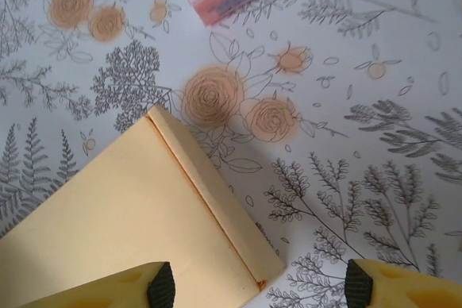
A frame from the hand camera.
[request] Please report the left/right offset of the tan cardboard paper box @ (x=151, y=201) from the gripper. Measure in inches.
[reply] 1.9 inches to the left
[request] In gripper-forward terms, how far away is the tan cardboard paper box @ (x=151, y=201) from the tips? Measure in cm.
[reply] 5.2 centimetres
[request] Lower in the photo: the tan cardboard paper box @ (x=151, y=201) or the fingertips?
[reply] the fingertips
